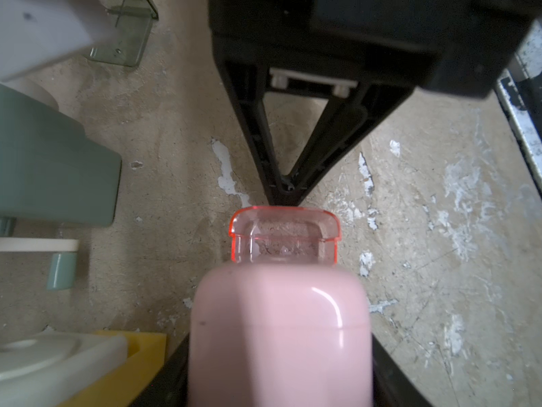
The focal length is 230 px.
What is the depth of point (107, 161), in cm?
15.4
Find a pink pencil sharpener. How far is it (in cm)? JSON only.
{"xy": [279, 334], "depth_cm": 6.0}
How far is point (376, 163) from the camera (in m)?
0.149
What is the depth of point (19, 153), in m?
0.106
